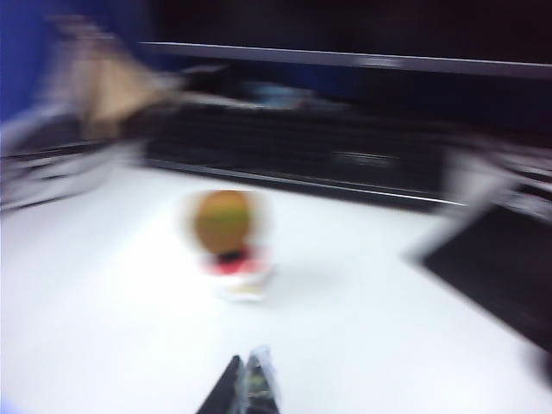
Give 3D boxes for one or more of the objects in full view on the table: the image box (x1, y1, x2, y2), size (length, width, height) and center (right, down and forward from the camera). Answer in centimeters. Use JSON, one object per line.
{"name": "small toy figurine", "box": [194, 191, 270, 300], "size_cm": [7.5, 4.2, 10.9], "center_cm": [-4.4, 4.1, 35.7]}

